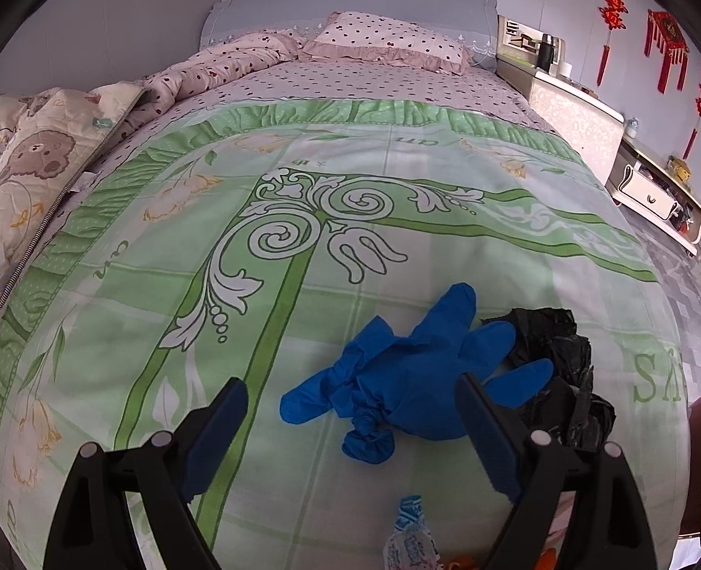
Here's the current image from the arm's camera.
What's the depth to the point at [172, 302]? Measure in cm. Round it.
21 cm
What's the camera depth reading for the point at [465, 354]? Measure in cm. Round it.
15 cm
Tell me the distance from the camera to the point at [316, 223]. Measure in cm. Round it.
27 cm
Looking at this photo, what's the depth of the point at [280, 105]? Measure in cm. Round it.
55 cm
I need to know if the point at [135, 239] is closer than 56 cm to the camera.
yes
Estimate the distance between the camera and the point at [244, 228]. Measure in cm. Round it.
27 cm
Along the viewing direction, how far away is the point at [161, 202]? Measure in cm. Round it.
31 cm
